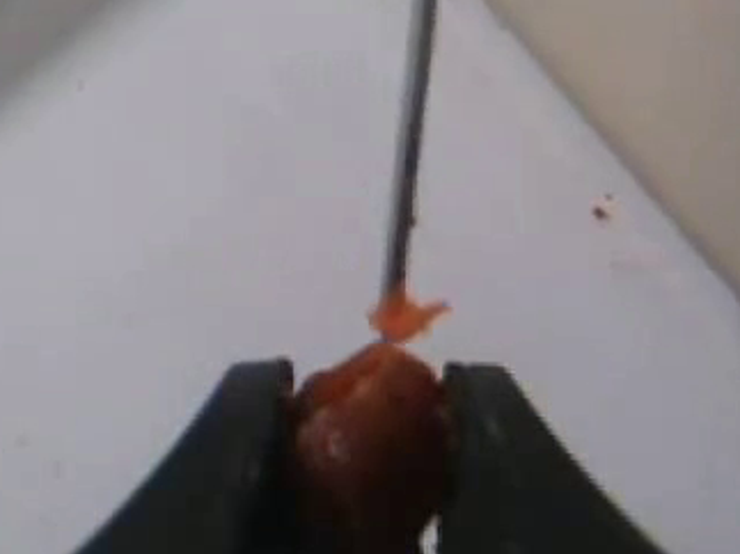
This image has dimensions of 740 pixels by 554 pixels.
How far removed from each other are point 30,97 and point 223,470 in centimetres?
11.4

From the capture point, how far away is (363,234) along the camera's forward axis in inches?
7.44

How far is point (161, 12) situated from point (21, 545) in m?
0.10

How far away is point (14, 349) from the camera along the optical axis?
0.645ft

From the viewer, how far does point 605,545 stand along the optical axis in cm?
8.4

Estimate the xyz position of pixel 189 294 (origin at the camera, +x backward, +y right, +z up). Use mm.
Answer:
(-193, -31, -3)

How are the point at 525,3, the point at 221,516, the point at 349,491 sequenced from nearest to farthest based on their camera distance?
the point at 221,516
the point at 349,491
the point at 525,3

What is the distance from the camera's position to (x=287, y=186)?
0.618 feet

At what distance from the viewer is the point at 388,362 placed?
0.12 meters

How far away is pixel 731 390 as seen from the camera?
18.9cm

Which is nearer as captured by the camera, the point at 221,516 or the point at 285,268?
the point at 221,516

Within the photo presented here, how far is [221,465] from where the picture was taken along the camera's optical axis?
95 millimetres

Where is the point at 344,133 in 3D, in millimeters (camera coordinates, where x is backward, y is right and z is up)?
(-186, -4, 24)

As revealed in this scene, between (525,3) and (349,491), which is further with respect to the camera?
(525,3)

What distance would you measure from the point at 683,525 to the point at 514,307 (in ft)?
0.15

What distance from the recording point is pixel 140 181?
0.19 m

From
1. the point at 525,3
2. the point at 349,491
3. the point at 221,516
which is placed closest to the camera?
the point at 221,516

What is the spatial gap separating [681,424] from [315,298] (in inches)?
2.52

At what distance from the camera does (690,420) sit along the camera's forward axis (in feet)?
0.63

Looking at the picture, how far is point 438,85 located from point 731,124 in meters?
0.05

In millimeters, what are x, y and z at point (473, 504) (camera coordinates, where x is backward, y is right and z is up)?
(-106, 9, -20)

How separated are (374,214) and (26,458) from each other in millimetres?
74
